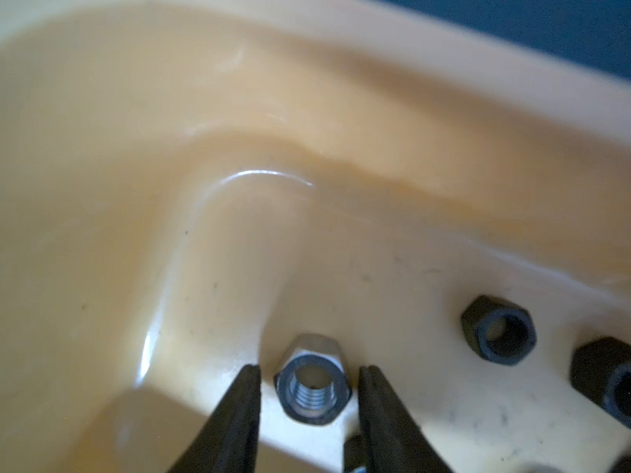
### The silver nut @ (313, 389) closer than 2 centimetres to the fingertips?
Yep.

